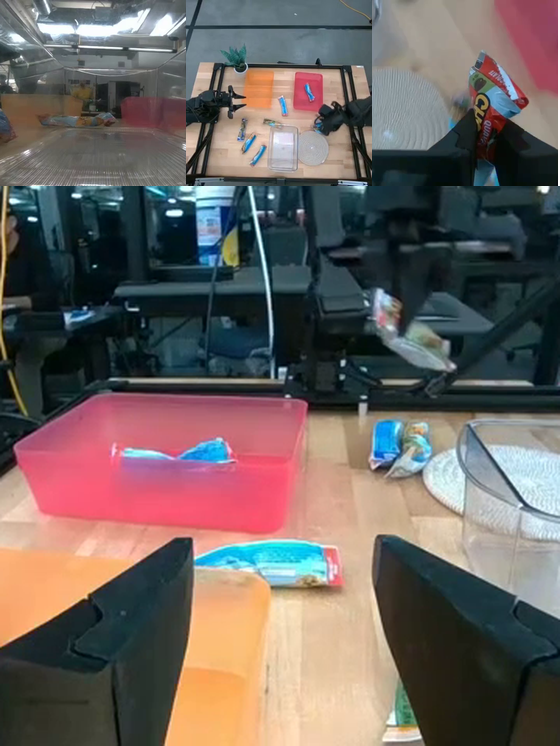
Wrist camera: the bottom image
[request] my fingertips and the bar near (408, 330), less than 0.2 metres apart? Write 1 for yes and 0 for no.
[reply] 0
